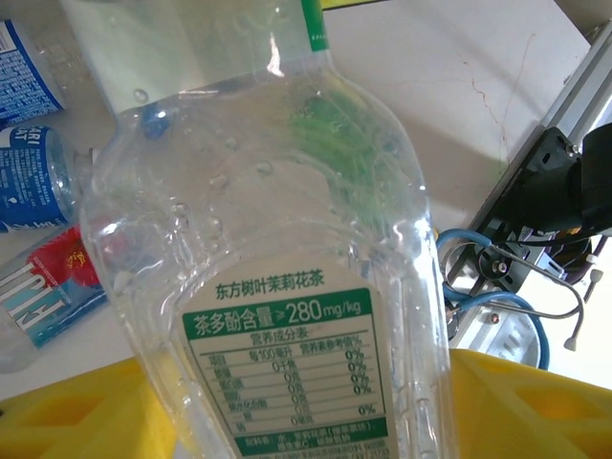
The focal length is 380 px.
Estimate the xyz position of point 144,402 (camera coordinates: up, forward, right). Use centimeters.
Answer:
(-3.5, 7.4, -3.2)

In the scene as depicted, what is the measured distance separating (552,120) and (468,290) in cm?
24.0

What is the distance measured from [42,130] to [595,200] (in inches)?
15.49

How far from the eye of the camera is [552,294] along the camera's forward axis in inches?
15.70

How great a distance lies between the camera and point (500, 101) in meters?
0.416

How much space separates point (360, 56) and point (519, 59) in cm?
21.0

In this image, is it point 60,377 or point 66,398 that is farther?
point 60,377

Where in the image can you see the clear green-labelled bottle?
(277, 239)

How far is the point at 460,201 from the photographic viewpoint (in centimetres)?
37.9

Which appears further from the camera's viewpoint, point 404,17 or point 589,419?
point 404,17

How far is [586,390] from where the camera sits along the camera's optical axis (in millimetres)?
68

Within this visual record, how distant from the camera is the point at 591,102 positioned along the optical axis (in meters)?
0.463

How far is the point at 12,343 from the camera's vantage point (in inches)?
8.13

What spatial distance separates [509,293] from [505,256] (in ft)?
0.119

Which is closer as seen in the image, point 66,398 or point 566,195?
point 66,398

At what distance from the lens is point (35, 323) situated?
0.209 metres

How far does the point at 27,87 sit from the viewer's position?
0.751 ft

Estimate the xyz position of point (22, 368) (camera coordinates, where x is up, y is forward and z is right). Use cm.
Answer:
(-9.1, 24.3, -18.6)
